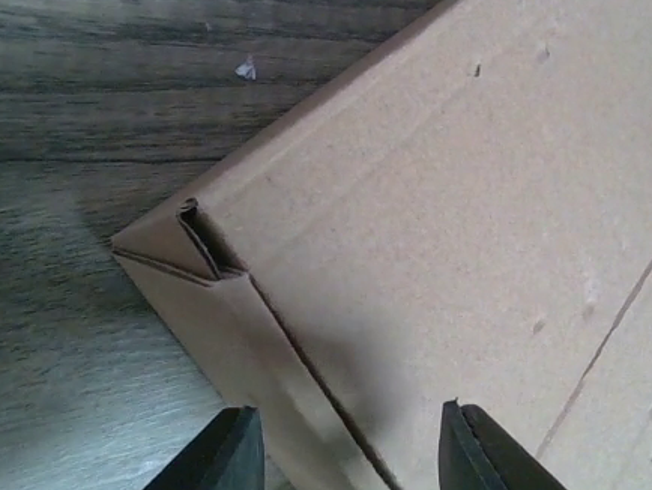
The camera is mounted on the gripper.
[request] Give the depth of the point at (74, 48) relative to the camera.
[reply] about 0.123m
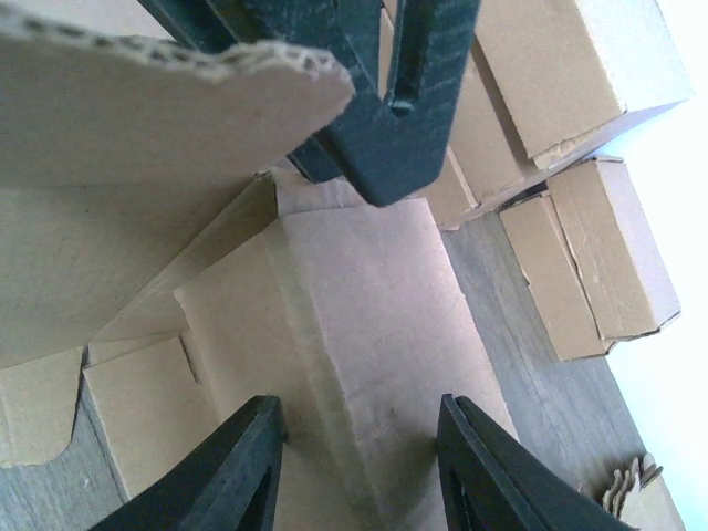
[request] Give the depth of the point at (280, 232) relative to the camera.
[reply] about 0.083m
